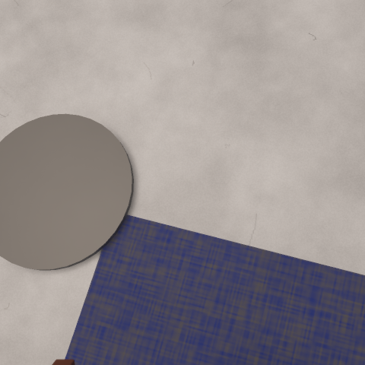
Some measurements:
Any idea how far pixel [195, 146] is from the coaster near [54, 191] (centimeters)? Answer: 9.4 cm
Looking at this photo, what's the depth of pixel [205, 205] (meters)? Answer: 0.290 m
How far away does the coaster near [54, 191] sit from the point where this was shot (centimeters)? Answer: 30.6 cm
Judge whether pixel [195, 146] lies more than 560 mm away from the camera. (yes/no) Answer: no
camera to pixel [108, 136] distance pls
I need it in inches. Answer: 12.2 in
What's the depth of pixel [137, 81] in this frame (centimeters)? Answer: 32.3 cm
